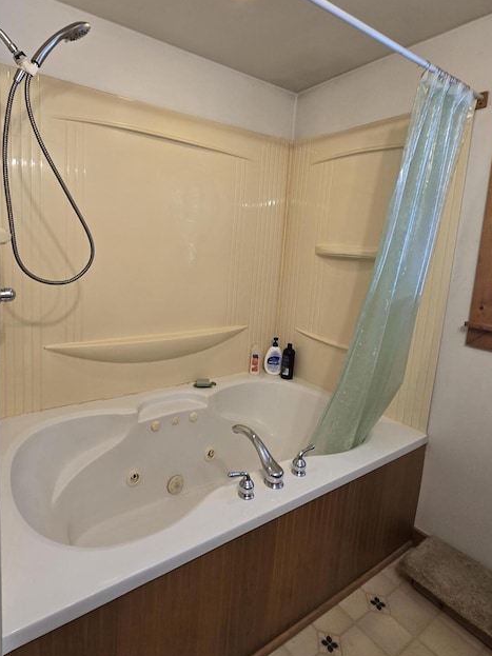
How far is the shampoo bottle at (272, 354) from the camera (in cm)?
215.4
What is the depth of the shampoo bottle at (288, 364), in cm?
211.1
